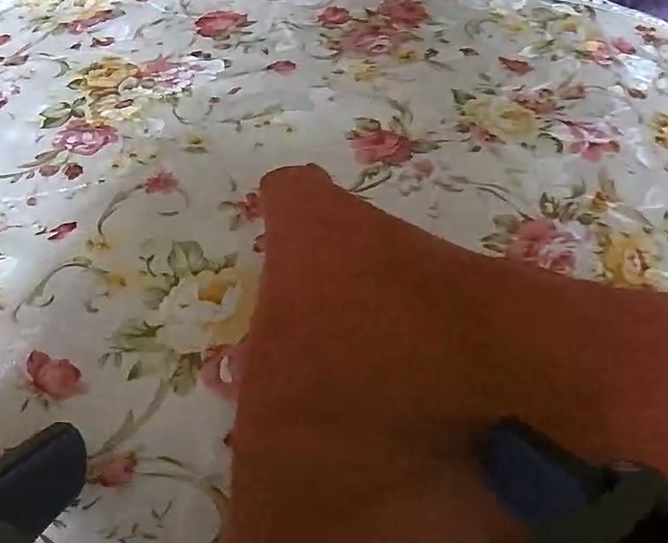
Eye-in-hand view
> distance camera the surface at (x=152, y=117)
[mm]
Estimated at 222mm.
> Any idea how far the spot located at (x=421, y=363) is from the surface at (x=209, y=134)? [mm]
About 116mm, straight-line.
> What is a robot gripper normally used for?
It is normally used for grasping and holding objects.
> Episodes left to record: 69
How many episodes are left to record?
There are 69 episodes left to record.
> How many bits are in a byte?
Eight bits.
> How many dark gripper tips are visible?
Two tips.
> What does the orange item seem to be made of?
It seems to be made of fabric.
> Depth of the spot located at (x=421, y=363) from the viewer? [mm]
Approximately 150mm.
